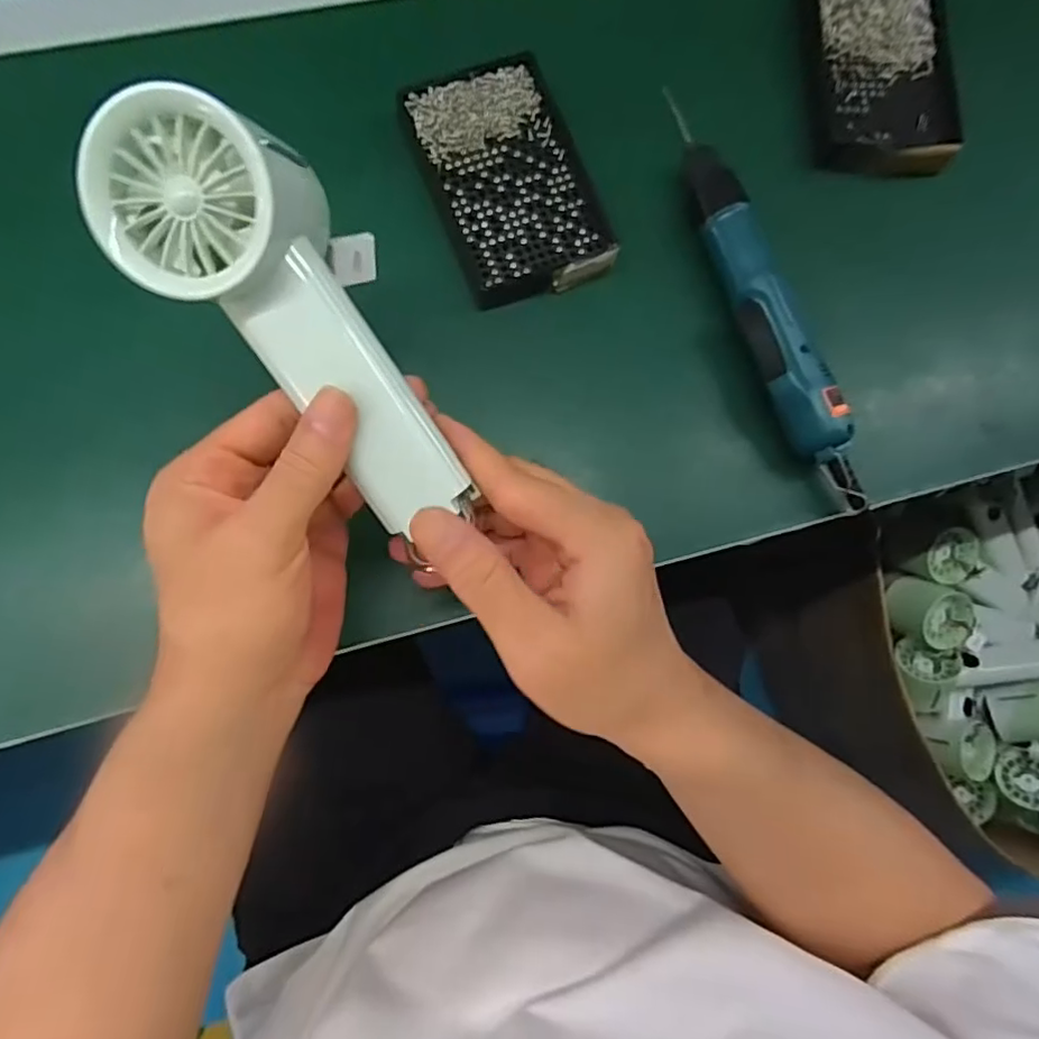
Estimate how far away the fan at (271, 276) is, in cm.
23.6
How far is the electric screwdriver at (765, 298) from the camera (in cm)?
38.4
